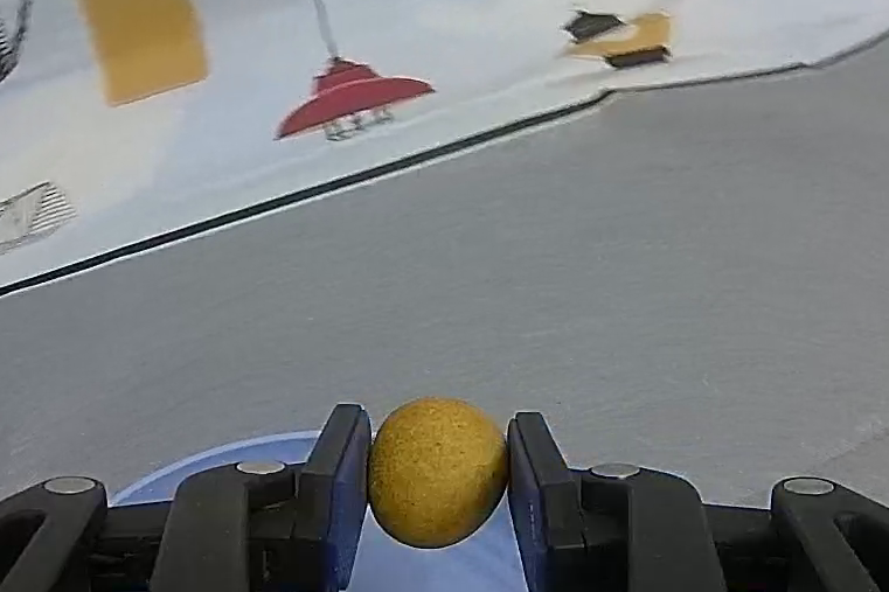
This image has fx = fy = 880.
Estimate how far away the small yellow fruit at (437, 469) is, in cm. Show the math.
Real span ≈ 2.3 cm
Edge pixels: (437, 398), (437, 547)
Span in the image = 547 - 398 = 149 px
Distance = focal length · real span / span in the image = 880 · 2.3 / 149 = 13.6 cm
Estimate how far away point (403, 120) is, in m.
0.423
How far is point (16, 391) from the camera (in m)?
0.332
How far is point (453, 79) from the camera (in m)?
0.444
